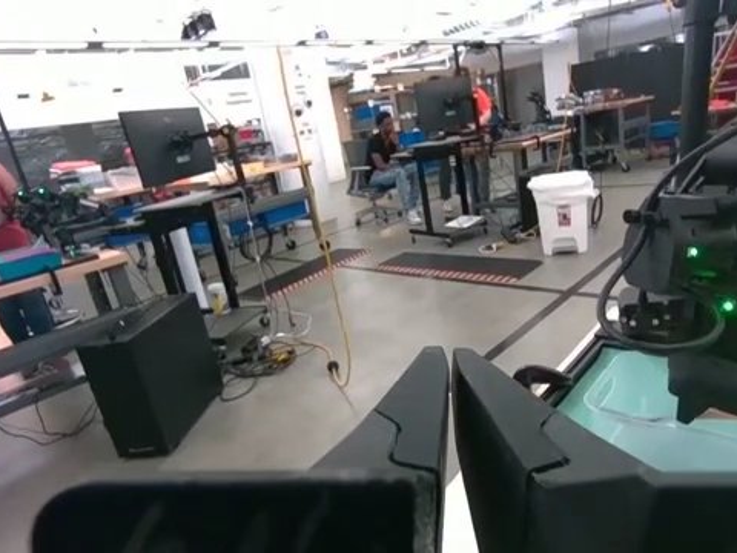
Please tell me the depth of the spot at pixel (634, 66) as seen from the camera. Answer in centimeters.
The depth is 530.5 cm.
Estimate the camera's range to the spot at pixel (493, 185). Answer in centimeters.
511.2 cm.
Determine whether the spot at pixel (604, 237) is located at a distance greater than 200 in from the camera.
No.
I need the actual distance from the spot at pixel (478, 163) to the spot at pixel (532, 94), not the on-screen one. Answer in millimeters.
~1446 mm
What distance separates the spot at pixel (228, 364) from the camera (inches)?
Approximately 117.0 in.
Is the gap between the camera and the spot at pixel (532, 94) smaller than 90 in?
No.
